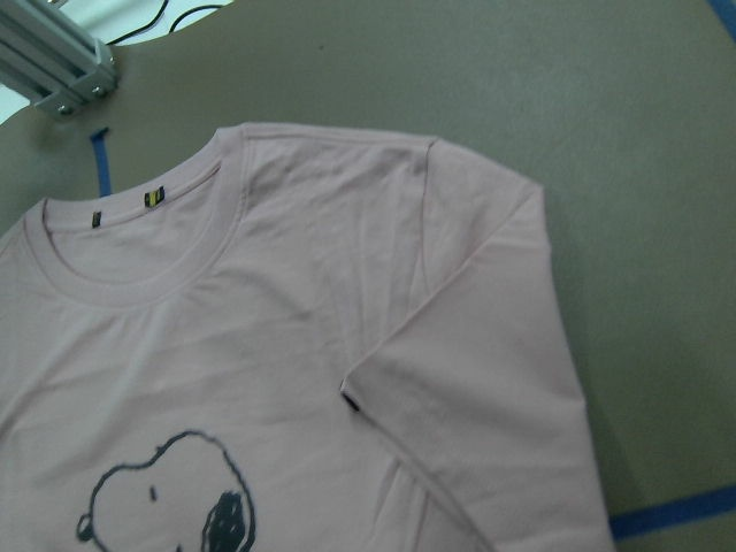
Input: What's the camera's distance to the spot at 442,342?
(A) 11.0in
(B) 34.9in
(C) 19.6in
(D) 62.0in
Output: A
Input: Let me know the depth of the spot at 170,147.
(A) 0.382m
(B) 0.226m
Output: A
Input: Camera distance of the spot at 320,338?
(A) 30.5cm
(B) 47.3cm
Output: A
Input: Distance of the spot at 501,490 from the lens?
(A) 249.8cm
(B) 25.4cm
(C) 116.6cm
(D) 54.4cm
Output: B
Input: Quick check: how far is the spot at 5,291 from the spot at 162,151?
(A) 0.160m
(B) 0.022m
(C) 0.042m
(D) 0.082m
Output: A
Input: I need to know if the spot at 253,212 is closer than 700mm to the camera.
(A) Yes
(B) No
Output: A
